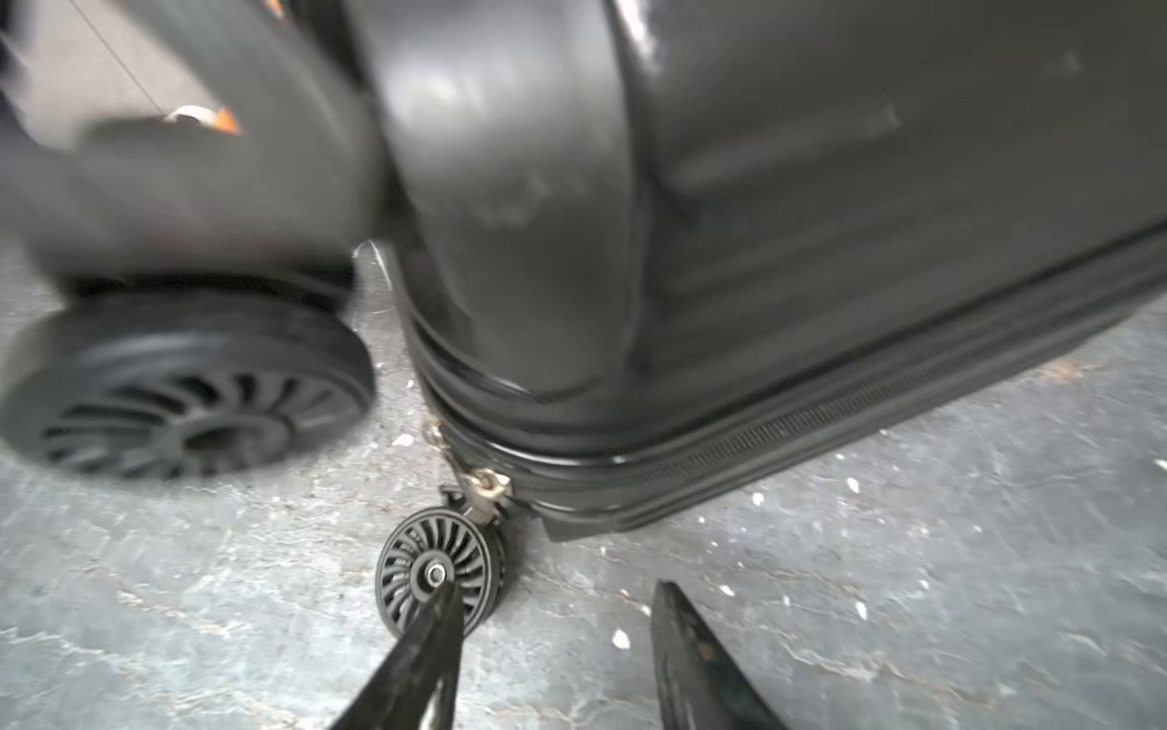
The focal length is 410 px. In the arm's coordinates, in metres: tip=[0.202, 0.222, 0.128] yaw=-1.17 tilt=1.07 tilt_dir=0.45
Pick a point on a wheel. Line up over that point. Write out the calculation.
Wheel: at (439, 549)
Spot straight below the gripper: (591, 635)
Error right in the picture ≈ -0.064 m
Error up in the picture ≈ 0.027 m
Picture right, in the arm's axes = (cos(yaw), sin(yaw)) = (cos(-1.17), sin(-1.17)) = (0.390, -0.921)
Picture up, in the arm's axes = (-sin(yaw), cos(yaw)) = (0.921, 0.390)
Move = error right × picture right + error up × picture up = -0.064 × (0.390, -0.921) + 0.027 × (0.921, 0.390) = (0.000, 0.069) m
Target = tip + move = (0.202, 0.222) + (0.000, 0.069) = (0.202, 0.291) m
Length of the move = √(0.000² + 0.069²) = 0.069 m
Lined up before moving (within 0.02 m)? 0.069 ≥ 0.02, so no
